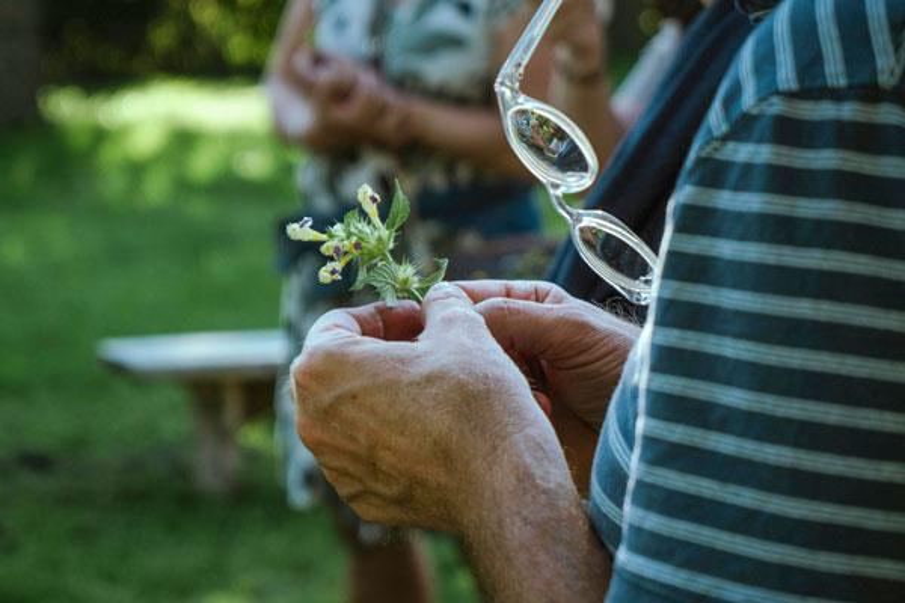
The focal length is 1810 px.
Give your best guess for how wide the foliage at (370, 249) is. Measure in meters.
The foliage at (370, 249): about 0.058 m.
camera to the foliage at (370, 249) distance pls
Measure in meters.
0.737 m, roughly.
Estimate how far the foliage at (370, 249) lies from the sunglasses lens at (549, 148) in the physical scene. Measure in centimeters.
That's roughly 8.4 cm.
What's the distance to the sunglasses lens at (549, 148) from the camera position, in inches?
Its depth is about 28.8 in.
